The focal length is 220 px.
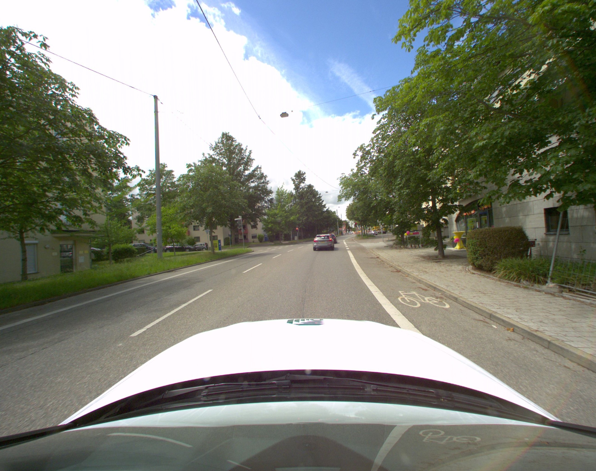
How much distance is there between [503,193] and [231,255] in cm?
1954

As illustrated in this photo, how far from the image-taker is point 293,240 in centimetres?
5425

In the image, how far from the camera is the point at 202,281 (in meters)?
8.02

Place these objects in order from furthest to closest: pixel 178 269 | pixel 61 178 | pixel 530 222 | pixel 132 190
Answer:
1. pixel 132 190
2. pixel 178 269
3. pixel 530 222
4. pixel 61 178

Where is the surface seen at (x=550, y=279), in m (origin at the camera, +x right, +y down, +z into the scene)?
(5.79, 1.04, 5.19)

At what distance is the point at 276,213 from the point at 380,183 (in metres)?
31.6

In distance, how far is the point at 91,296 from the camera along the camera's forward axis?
710cm

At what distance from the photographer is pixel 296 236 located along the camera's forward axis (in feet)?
192

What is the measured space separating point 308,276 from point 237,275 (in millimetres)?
2894

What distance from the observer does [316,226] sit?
67916 mm

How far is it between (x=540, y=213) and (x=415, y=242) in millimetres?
10868

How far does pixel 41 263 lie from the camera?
15.0 m

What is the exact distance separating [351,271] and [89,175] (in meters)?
9.96

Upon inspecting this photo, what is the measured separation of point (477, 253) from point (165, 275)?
13.4 meters

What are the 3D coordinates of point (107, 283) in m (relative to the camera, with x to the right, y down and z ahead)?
(-7.71, 1.93, 8.83)

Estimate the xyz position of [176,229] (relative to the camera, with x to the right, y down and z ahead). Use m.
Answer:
(-12.83, -0.47, 22.87)

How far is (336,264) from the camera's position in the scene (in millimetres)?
10707

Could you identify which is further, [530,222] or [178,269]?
[178,269]

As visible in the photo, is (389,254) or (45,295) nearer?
(45,295)

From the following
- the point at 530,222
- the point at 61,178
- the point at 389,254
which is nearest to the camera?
the point at 61,178

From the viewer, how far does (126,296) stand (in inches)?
259

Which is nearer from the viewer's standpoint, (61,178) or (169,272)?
(61,178)

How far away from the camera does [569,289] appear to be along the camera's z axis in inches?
192
